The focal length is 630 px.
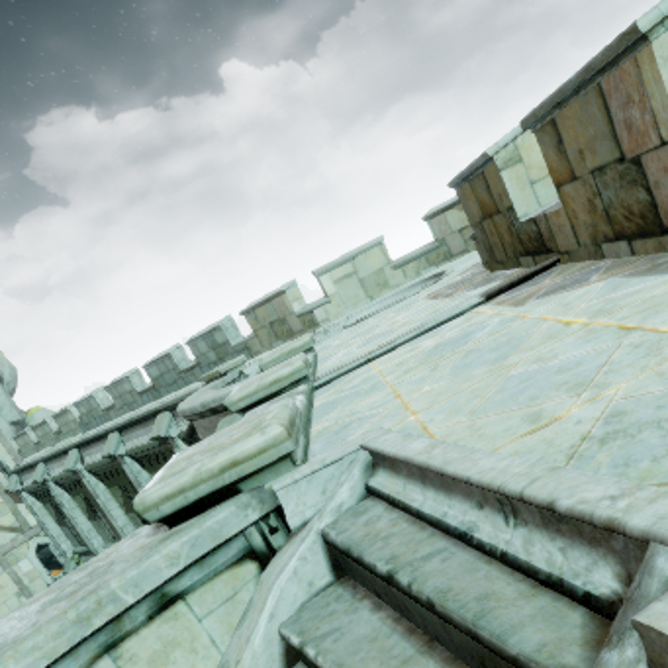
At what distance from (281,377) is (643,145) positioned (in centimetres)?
384

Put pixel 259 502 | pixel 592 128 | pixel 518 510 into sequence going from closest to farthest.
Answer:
pixel 518 510, pixel 259 502, pixel 592 128

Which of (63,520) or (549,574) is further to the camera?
(63,520)

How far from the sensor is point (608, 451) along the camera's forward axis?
6.59 feet

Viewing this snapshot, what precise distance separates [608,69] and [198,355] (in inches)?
791

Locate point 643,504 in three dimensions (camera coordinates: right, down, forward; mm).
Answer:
(762, 414, 1412)

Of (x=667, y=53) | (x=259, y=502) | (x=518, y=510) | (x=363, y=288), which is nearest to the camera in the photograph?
(x=518, y=510)

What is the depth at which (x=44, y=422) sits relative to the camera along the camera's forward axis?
114 feet

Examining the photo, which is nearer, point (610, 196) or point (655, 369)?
point (655, 369)

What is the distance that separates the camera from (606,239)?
221 inches

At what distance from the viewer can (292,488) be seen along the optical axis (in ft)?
11.2

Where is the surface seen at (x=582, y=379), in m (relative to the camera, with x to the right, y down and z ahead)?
(1.19, 0.22, 2.87)

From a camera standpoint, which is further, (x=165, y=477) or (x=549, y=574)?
(x=165, y=477)

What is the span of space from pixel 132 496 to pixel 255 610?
71.7ft

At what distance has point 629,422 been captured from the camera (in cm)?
215

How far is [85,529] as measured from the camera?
2676 cm

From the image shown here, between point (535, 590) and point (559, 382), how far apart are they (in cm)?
147

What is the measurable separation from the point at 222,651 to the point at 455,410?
1.87 meters

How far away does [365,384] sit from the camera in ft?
18.7

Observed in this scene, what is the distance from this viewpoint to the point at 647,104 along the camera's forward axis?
14.0 ft

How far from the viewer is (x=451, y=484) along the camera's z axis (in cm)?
236

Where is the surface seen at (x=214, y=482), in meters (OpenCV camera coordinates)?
(-0.63, 0.82, 3.39)

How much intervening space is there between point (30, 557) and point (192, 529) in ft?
99.9
